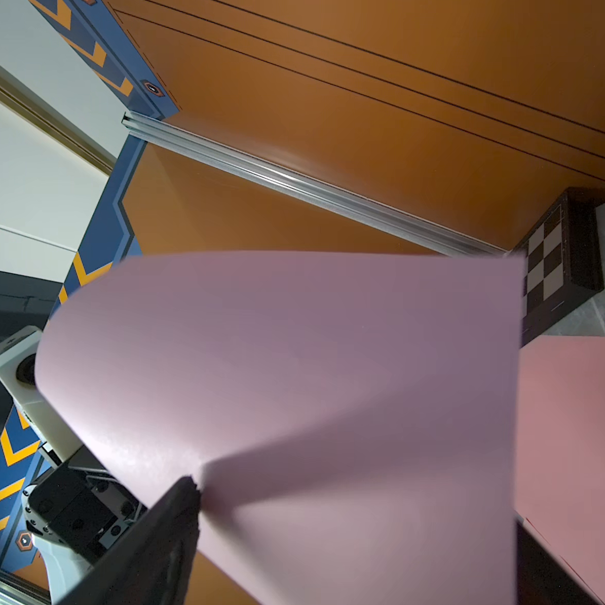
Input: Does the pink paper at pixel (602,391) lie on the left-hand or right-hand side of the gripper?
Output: Going by the photo, right.
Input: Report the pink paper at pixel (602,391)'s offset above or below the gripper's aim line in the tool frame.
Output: It's 14.9 centimeters down.
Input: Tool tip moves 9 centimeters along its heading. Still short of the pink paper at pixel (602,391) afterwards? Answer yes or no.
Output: Yes
